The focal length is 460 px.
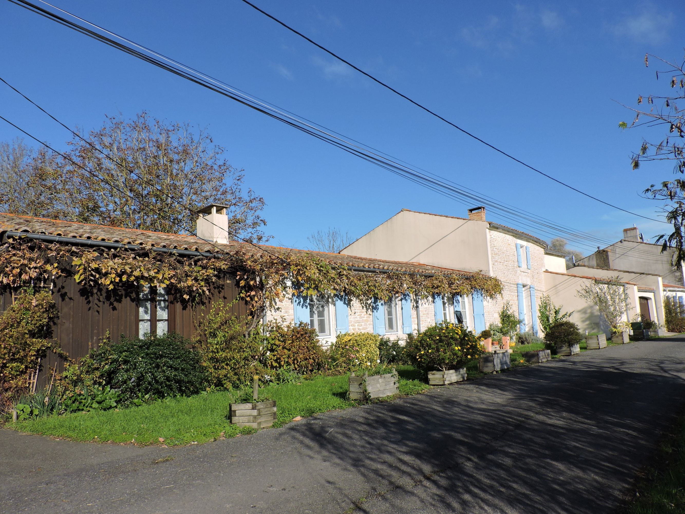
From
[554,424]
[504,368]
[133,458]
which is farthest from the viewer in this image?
[504,368]

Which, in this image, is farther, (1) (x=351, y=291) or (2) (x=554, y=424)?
(1) (x=351, y=291)

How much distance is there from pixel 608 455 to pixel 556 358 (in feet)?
35.5

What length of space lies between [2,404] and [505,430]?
7943mm

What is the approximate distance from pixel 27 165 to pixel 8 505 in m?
21.1

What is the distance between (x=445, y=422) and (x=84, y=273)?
702 centimetres

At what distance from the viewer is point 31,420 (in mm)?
7391

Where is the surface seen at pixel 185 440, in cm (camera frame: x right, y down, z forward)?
(-211, 246, 617)

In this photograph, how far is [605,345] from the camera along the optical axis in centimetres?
1908

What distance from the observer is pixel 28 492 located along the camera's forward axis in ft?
14.8

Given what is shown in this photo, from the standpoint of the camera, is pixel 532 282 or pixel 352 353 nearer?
pixel 352 353

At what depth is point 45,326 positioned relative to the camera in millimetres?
8195

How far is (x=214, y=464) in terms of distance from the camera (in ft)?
17.1

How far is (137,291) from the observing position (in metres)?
9.56

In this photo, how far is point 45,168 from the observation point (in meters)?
19.7

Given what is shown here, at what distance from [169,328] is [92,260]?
2157 millimetres

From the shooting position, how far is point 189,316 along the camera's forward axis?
1024 cm

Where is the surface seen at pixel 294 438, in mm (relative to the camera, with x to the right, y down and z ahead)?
(-645, 2452, 6215)

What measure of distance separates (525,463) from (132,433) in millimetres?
5220

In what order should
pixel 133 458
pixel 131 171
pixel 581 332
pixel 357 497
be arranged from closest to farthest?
pixel 357 497 < pixel 133 458 < pixel 131 171 < pixel 581 332

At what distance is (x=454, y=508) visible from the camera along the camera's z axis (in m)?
3.98

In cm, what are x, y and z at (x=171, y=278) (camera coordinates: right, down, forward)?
(-361, 46, 976)

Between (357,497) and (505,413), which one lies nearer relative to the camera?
(357,497)
